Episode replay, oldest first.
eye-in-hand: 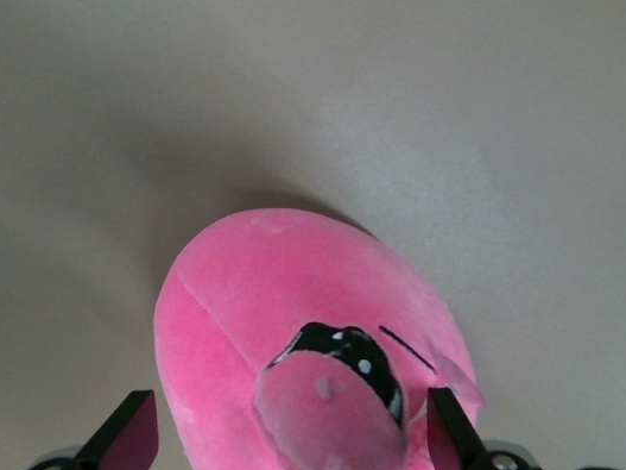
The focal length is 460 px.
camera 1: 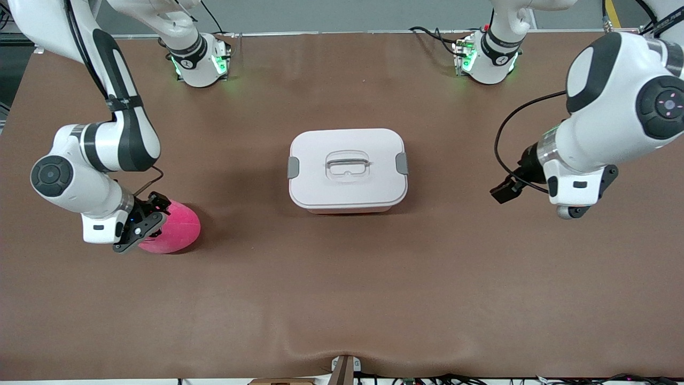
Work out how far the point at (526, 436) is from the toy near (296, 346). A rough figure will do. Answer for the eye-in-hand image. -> 0.23m
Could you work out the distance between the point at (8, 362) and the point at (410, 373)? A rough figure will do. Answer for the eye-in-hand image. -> 0.28m
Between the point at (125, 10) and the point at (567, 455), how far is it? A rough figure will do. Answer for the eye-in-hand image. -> 0.41m
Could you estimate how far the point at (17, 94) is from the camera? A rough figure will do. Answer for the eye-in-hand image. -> 0.28m
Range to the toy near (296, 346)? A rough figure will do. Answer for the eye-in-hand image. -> 0.19m
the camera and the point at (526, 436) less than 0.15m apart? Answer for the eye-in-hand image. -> no
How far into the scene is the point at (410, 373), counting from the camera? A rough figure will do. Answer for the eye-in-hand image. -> 0.19m
